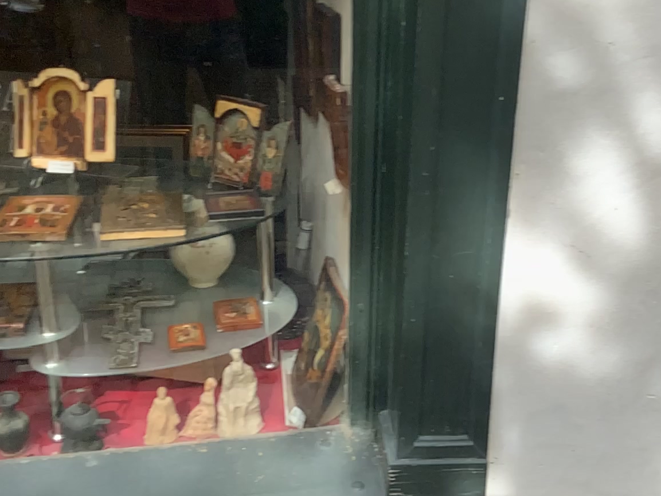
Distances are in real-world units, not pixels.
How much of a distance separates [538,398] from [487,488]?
184 millimetres

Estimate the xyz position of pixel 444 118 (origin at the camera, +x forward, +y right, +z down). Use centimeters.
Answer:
(132, 17, -19)

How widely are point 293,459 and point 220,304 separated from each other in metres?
0.41

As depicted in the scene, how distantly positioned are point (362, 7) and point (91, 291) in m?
0.82

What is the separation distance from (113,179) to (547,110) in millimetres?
845

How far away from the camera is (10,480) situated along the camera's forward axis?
1.56 meters

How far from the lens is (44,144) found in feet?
6.00

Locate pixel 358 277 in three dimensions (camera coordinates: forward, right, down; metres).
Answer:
(1.66, 0.05, 0.05)

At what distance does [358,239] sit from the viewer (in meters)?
1.64

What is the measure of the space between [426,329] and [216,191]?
0.54m

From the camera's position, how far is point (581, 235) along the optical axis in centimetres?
143

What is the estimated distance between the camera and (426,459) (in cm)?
154

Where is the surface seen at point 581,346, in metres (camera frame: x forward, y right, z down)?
(1.51, 0.42, 0.16)

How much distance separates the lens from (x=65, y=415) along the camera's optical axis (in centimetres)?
178

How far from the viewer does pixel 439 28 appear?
127cm

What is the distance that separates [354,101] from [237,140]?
37 centimetres

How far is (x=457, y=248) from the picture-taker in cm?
140

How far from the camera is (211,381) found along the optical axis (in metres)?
1.89
